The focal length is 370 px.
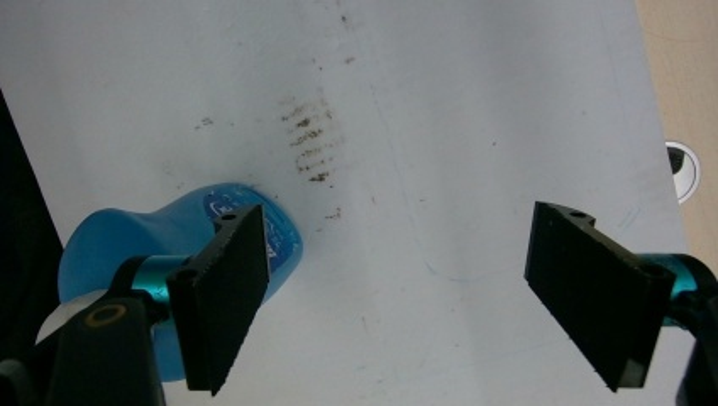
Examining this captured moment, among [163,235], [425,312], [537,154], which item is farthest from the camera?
[425,312]

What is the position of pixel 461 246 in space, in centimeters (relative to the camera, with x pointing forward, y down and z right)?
(30.0, 3.6, 8.4)

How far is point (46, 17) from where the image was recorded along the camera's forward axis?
0.299 m

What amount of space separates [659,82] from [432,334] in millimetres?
275

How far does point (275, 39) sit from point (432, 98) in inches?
5.22

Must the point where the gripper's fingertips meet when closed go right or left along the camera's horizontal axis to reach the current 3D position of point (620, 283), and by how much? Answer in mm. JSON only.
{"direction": "right", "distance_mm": 40}

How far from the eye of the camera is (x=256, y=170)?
0.303 meters

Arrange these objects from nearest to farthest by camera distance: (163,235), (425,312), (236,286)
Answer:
(236,286) → (163,235) → (425,312)

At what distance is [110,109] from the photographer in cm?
30.5

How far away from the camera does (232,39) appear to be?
0.957ft

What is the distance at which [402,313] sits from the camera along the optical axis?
31.0cm

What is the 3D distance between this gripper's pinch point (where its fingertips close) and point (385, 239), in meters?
0.193

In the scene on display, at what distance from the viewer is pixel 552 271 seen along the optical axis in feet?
0.298

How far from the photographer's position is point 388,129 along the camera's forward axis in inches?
11.52

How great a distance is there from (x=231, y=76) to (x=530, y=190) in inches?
10.08

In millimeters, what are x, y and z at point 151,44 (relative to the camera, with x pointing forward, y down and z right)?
(296, -128, -168)

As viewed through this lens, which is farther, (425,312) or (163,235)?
(425,312)

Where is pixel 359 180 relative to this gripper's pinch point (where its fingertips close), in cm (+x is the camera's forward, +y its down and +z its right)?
(18.6, -2.5, -0.8)

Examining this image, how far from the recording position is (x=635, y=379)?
6.8cm

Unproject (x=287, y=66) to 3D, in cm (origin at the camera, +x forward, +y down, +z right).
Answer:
(29.2, -10.8, -5.7)

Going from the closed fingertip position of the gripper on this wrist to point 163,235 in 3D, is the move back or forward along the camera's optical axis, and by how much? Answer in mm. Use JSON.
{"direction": "forward", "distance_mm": 61}

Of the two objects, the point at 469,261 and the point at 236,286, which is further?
the point at 469,261

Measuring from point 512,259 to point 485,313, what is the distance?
0.166 feet

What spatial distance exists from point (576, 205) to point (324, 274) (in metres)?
0.211

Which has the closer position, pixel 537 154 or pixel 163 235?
pixel 163 235

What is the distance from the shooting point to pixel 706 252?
12.11 inches
